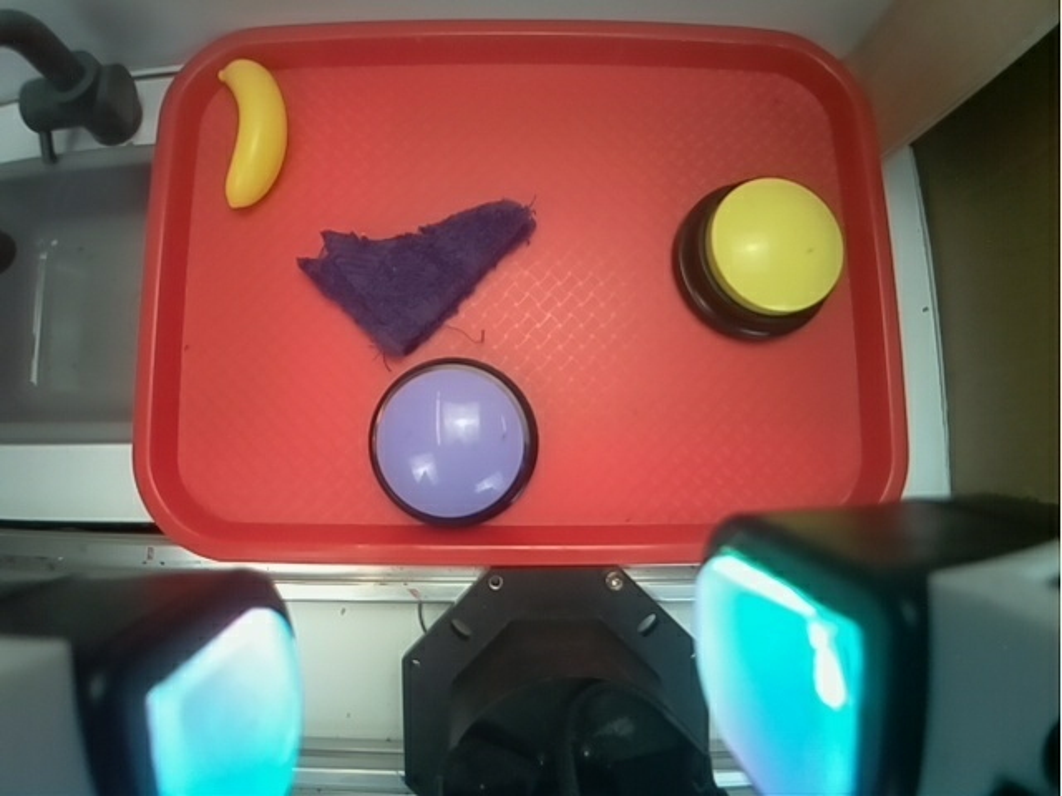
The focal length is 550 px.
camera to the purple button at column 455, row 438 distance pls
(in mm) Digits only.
254
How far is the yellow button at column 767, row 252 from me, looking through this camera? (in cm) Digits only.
26.5
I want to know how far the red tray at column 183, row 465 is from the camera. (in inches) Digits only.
11.2
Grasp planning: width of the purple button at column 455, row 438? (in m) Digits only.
0.079
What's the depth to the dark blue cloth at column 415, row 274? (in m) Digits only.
0.279
